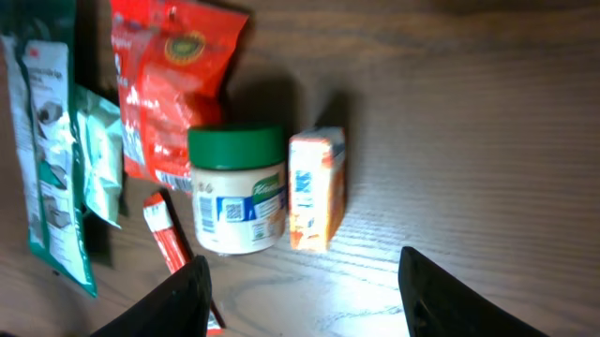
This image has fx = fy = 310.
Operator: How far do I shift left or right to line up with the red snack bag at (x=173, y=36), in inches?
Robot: 4 in left
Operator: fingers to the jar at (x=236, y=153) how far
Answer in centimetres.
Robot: 11 cm
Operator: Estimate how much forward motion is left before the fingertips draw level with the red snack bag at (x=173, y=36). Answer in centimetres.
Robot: 16 cm
